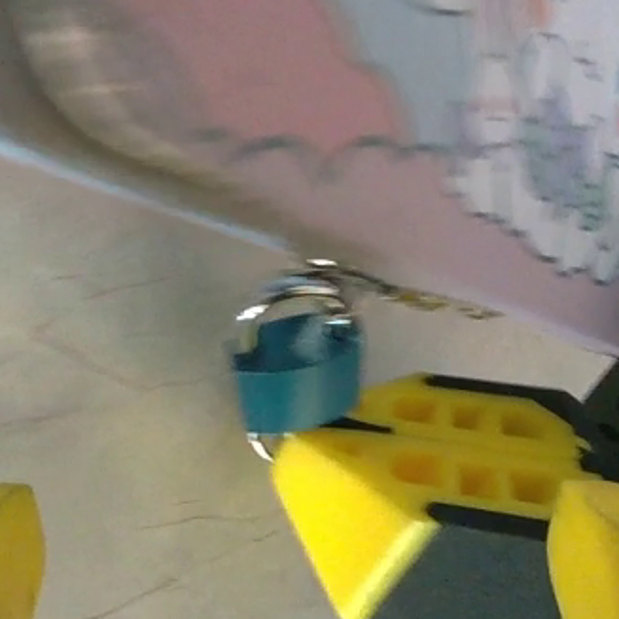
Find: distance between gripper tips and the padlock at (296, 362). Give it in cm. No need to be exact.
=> 5 centimeters
